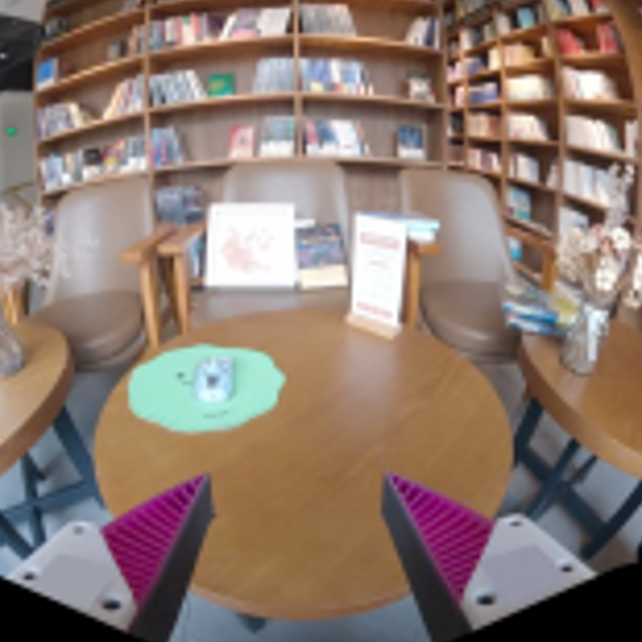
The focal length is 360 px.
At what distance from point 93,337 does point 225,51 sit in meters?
1.866

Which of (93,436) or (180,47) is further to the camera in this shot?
(180,47)

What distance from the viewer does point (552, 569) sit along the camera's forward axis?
64 millimetres

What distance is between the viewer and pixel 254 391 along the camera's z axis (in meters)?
0.534

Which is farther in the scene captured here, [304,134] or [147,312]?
[304,134]

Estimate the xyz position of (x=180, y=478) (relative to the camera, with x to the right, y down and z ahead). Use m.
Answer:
(-0.165, 0.184, 0.376)

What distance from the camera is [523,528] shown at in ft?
0.296

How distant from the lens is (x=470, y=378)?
57.1 centimetres

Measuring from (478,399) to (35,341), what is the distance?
0.908 meters

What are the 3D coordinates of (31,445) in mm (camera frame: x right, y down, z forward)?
(-467, 195, 416)

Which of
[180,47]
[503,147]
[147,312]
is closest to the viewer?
[147,312]

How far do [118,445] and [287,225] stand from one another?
0.939m

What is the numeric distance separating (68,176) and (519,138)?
340.3 centimetres

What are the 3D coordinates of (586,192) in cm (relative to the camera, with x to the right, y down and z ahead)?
(180.8, -89.6, 182.4)

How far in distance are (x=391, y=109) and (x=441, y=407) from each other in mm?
2185

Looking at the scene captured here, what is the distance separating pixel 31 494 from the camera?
0.715 metres

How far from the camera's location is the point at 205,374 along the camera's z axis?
0.533 metres

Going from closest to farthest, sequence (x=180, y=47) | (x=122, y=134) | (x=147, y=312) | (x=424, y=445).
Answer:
(x=424, y=445) < (x=147, y=312) < (x=180, y=47) < (x=122, y=134)

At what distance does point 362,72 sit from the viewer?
171.2 cm

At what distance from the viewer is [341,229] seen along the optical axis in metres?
1.228

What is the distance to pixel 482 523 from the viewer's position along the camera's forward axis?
99 millimetres

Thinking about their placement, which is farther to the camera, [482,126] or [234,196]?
[482,126]

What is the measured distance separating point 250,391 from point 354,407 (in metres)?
0.157
